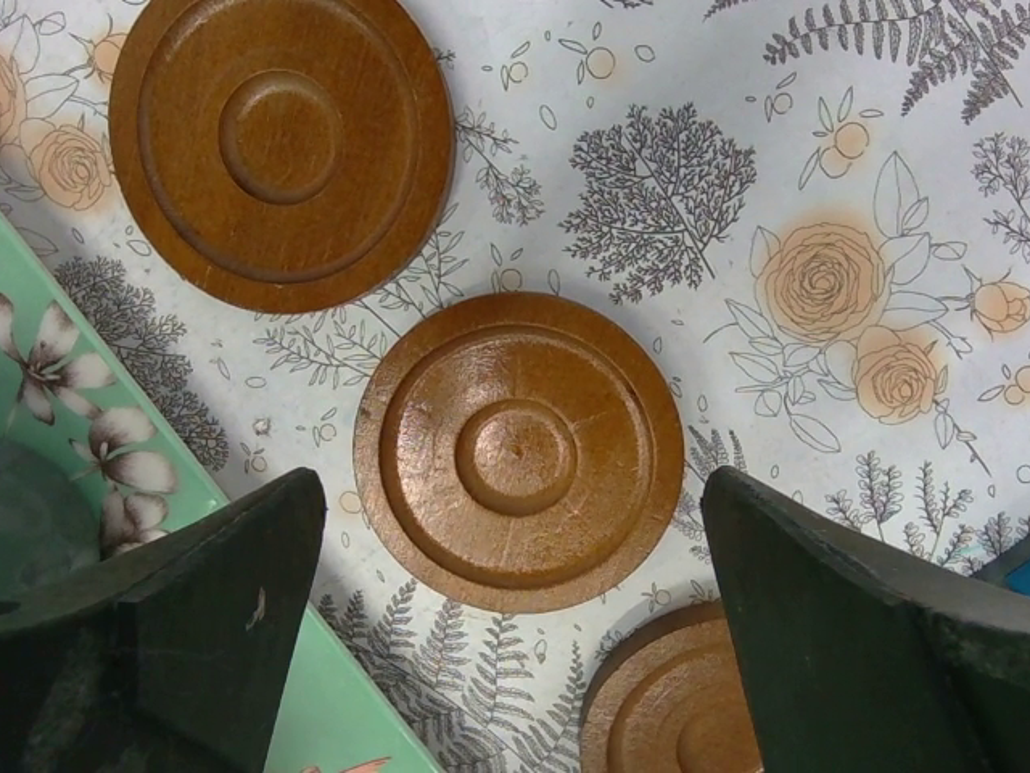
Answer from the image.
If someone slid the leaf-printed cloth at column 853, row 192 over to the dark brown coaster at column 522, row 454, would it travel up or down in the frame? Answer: down
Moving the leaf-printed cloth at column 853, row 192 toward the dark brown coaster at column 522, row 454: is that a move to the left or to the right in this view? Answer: left
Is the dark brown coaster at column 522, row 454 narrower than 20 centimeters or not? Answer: yes
